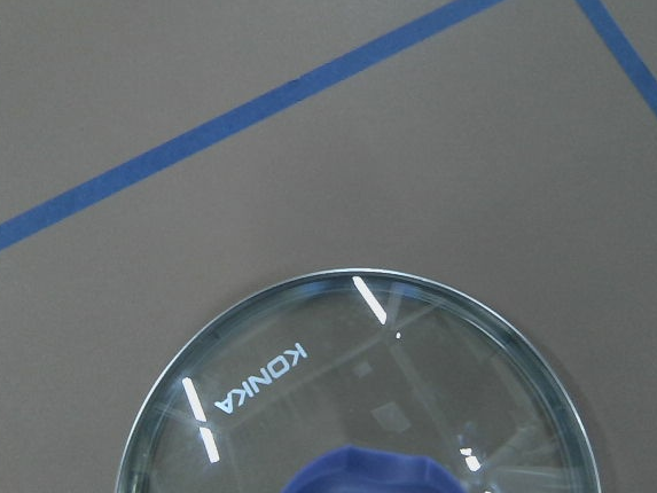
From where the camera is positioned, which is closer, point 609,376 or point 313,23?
point 609,376

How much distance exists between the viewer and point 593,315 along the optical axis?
0.704 feet

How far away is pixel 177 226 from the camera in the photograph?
21.8cm

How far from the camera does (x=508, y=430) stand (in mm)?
202

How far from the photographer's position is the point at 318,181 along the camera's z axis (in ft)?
0.730

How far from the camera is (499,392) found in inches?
8.04

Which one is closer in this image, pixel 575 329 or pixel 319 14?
pixel 575 329

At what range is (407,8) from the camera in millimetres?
238

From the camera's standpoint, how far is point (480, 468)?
0.653 ft

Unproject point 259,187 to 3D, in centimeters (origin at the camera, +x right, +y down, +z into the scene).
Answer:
(-2.9, -2.4, 22.1)

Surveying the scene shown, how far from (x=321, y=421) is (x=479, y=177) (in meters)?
0.119

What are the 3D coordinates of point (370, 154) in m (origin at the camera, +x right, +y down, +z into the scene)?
(0.018, -0.039, 0.225)

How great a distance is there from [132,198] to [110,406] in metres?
0.083

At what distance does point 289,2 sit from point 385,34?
4.5 centimetres

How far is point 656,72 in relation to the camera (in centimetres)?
23.5

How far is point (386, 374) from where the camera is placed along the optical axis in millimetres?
207

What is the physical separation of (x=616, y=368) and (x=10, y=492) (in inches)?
9.42

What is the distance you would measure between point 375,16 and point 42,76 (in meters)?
0.146

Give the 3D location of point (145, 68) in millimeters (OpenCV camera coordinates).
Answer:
(-79, -76, 230)

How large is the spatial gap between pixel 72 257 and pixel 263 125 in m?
0.094
